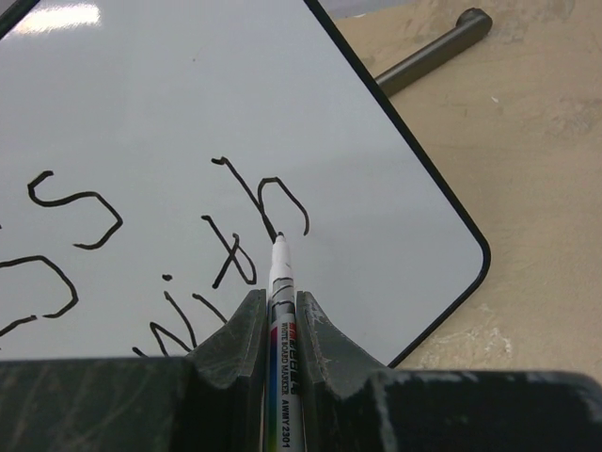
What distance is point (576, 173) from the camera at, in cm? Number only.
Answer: 31.9
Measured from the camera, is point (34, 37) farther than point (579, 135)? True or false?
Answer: false
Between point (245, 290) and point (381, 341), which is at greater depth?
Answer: point (381, 341)
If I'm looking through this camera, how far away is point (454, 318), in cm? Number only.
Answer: 30.7
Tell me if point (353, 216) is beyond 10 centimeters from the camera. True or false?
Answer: true
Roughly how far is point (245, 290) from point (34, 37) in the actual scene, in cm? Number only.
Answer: 16.6
